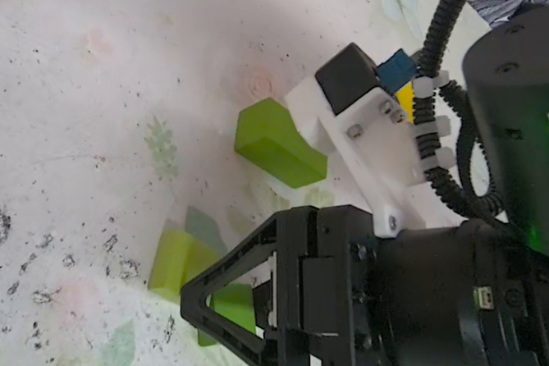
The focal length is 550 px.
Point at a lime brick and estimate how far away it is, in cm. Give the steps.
Position in the image: (275, 145)
Endpoints: (244, 109), (306, 186)
Size in the image = √((306 − 244)² + (186 − 109)²) = 99 px
Real size ≈ 6.6 cm
Depth = focal length × real size / size in the image = 550 × 6.6 / 99 = 36.7 cm
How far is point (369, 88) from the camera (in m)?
0.262
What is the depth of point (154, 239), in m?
0.296
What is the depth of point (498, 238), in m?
0.208
